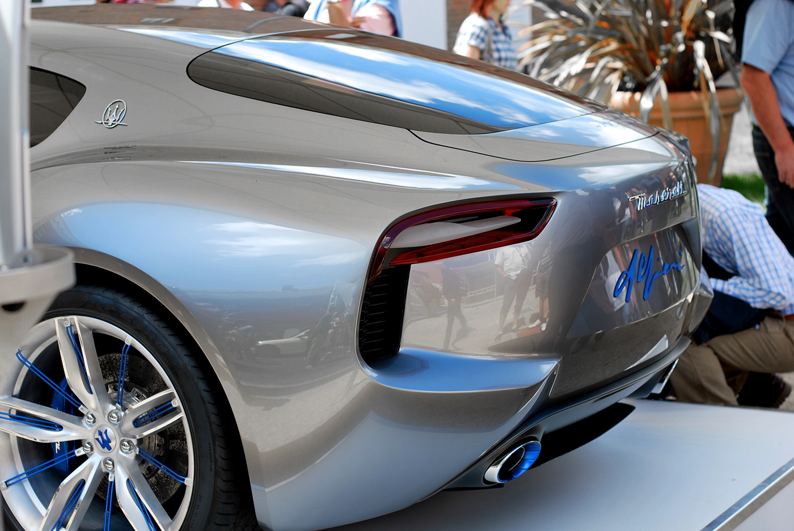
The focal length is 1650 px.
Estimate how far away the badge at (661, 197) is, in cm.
378.9
